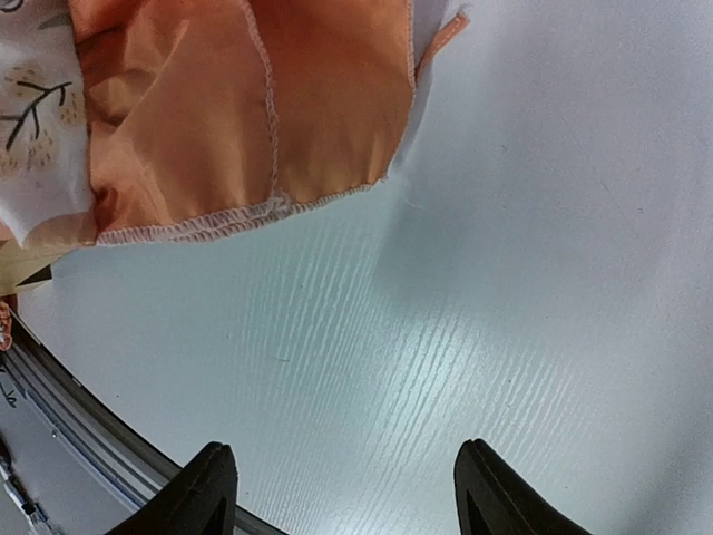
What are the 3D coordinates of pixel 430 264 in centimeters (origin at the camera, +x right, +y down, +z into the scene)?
(3.9, -0.2, 17.8)

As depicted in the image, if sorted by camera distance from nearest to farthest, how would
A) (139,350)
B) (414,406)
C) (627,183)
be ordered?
1. (627,183)
2. (414,406)
3. (139,350)

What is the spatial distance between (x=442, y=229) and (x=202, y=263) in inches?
5.74

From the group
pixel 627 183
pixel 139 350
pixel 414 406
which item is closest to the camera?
pixel 627 183

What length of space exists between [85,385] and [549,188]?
0.422 metres

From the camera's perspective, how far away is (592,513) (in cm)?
16.2

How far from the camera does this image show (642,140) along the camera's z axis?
13.3 cm

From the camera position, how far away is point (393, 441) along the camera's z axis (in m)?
0.199

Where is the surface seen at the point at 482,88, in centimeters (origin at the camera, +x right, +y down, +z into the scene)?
(6.2, -8.3, 15.6)

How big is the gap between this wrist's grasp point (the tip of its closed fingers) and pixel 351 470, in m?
0.139

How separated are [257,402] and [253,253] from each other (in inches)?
3.75

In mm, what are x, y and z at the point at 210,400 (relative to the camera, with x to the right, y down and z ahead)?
(-96, 92, 244)

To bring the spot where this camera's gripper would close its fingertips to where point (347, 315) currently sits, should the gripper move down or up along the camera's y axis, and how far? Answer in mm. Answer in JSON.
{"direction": "up", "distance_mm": 27}

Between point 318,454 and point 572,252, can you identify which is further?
point 318,454

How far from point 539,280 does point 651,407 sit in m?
0.097

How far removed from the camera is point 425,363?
0.611 feet

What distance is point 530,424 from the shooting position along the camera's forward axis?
171 millimetres

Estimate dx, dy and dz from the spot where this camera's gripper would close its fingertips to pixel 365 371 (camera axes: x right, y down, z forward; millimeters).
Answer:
(10, 3, 105)

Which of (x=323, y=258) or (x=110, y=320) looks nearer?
(x=323, y=258)

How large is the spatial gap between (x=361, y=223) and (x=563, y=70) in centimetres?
12.4

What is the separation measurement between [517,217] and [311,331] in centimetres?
12.1

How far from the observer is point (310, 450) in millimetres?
220

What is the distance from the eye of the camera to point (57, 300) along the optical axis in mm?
312

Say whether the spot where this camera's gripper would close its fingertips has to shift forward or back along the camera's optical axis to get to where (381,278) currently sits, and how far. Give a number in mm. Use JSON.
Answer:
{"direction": "forward", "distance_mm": 94}

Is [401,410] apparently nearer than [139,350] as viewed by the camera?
Yes

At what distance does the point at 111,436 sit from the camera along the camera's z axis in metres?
0.300

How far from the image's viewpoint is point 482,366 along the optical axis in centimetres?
17.6
